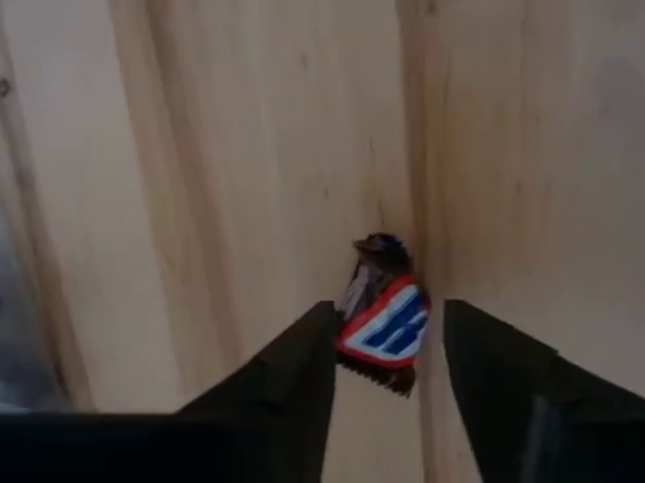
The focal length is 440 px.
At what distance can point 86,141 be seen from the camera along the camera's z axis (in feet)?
0.513

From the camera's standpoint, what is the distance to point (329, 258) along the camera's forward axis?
5.72 inches

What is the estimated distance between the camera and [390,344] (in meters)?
0.122

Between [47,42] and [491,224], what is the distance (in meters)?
0.159

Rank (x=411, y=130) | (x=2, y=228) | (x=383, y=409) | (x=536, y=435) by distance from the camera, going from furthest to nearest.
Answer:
(x=2, y=228), (x=383, y=409), (x=411, y=130), (x=536, y=435)

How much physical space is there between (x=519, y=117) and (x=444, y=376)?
0.283 feet

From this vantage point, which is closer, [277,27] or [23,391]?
[277,27]

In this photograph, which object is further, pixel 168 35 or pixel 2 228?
pixel 2 228

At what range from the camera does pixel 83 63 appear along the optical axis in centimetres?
15.0

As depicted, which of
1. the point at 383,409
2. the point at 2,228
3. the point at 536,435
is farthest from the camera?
the point at 2,228

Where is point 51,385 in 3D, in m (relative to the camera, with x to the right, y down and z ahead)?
(-0.111, 0.059, 0.182)

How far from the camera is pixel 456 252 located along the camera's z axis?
5.32 inches

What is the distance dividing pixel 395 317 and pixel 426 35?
8.1cm

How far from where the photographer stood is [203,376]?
0.167 m

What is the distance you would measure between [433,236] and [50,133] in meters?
0.139

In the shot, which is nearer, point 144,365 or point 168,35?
point 168,35

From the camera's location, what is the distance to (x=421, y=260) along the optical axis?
13.8 centimetres

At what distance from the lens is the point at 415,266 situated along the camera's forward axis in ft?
0.456

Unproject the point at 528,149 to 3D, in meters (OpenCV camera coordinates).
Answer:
(0.060, -0.027, 0.124)

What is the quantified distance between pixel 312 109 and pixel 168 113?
4.9 centimetres

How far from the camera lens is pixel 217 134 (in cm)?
14.5

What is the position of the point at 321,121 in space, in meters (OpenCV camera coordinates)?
(0.000, -0.037, 0.136)

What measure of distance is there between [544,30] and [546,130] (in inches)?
1.07
